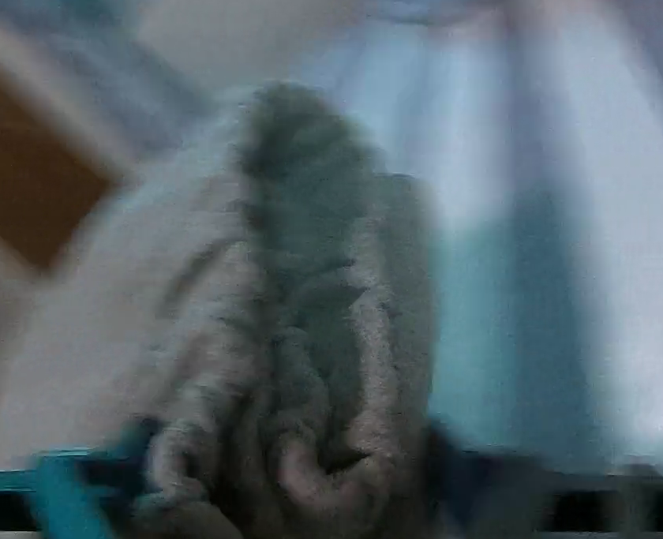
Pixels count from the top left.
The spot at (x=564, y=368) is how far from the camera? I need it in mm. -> approx. 196 mm
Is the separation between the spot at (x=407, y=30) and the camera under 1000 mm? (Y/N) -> Y
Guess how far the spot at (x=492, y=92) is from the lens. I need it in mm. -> approx. 374 mm
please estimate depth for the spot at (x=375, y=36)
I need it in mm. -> approx. 723 mm
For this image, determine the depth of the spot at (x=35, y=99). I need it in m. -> approx. 1.747 m
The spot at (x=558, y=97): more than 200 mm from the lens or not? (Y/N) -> Y
